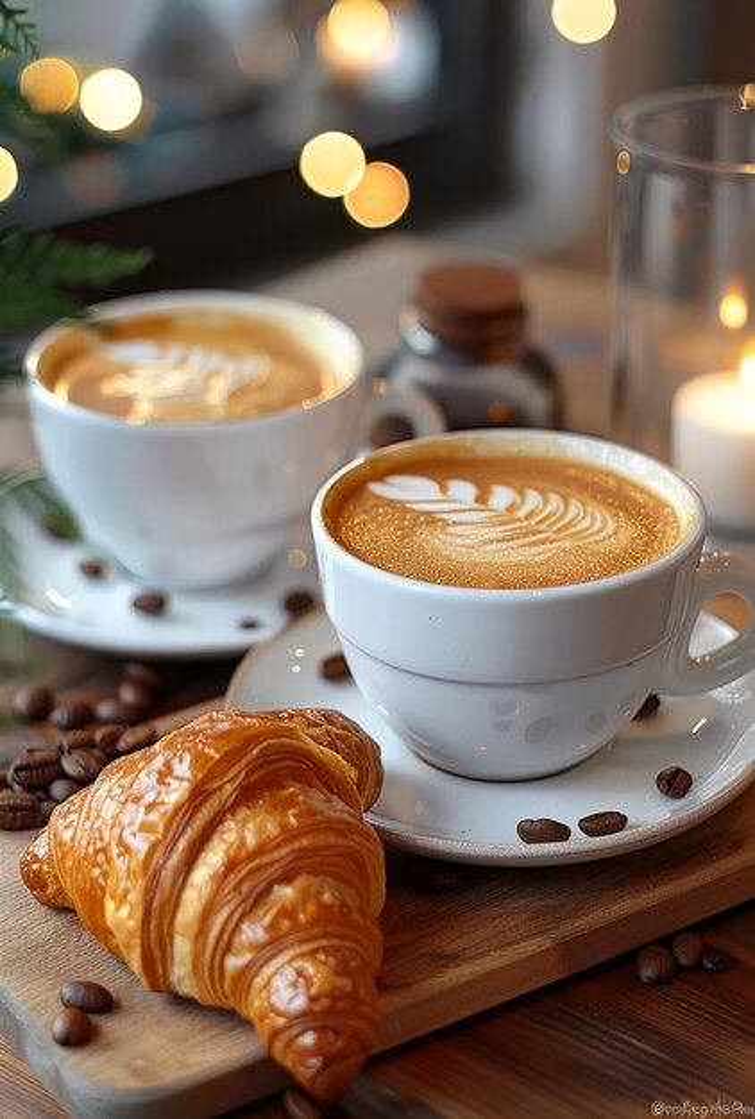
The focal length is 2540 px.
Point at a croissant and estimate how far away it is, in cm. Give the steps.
Pixel: (237, 878)
Edges: (122, 760), (376, 1028)
Apparent span = sqrt((376 - 122)^2 + (1028 - 760)^2) = 369 px
Physical span: about 8.7 cm
Depth = focal length * physical span / apparent span = 2540 * 8.7 / 369 = 59.9 cm
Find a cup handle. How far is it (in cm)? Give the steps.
Pixel: (401, 408)
Edges: (362, 408), (442, 413)
Apparent span = sqrt((442 - 362)^2 + (413 - 408)^2) = 80 px
Physical span: about 2.6 cm
Depth = focal length * physical span / apparent span = 2540 * 2.6 / 80 = 82.5 cm
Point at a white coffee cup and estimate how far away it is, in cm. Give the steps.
Pixel: (212, 462)
Edges: (61, 494), (419, 394)
Apparent span = sqrt((419 - 61)^2 + (494 - 394)^2) = 372 px
Physical span: about 11.4 cm
Depth = focal length * physical span / apparent span = 2540 * 11.4 / 372 = 77.8 cm
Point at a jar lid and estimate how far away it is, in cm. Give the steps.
Pixel: (469, 301)
Edges: (415, 297), (523, 304)
Apparent span = sqrt((523 - 415)^2 + (304 - 297)^2) = 108 px
Physical span: about 3.6 cm
Depth = focal length * physical span / apparent span = 2540 * 3.6 / 108 = 84.7 cm
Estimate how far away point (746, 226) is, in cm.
81.5
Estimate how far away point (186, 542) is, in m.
0.789
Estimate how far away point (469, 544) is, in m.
0.667
